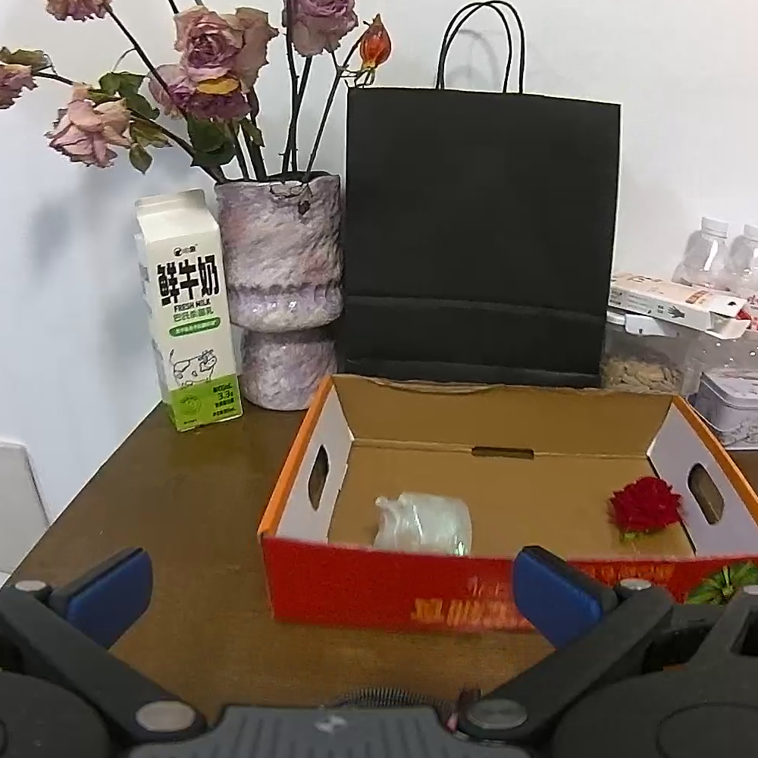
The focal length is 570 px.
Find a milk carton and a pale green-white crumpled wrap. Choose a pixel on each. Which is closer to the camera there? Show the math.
Milk carton: at (189, 313), depth ~ 53.0 cm
Pale green-white crumpled wrap: at (424, 523), depth ~ 34.2 cm
Depths: 34.2 < 53.0
Answer: pale green-white crumpled wrap
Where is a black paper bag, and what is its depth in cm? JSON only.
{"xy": [480, 241], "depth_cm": 49.8}
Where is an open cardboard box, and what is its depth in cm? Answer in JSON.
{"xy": [475, 592], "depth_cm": 30.5}
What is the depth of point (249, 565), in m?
0.398
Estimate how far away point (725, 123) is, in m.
0.473
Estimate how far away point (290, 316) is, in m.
0.547
